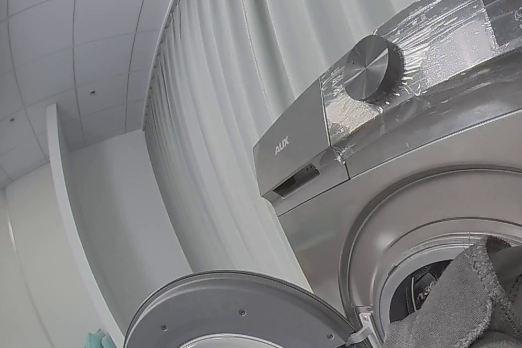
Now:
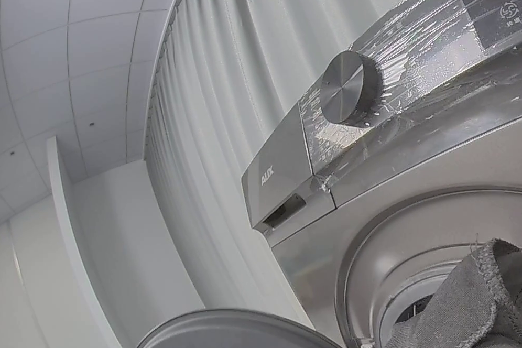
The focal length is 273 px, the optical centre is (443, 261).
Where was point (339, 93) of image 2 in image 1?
[363, 73]
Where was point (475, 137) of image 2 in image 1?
[483, 122]
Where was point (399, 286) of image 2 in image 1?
[402, 255]
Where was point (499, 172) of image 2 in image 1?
[502, 153]
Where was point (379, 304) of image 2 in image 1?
[381, 272]
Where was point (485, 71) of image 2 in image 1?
[497, 65]
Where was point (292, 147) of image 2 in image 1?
[310, 120]
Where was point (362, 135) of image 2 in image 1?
[381, 112]
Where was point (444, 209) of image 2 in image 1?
[451, 185]
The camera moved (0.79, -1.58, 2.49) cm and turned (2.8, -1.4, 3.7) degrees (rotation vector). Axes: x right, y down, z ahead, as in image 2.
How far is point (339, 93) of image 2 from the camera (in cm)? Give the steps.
Same point in image 1: (363, 73)
Lens distortion: too large to triangulate
Depth by eye: about 18.7 cm
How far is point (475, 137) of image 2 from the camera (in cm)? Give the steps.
Same point in image 1: (483, 122)
Lens distortion: too large to triangulate
Depth by eye: about 17.1 cm
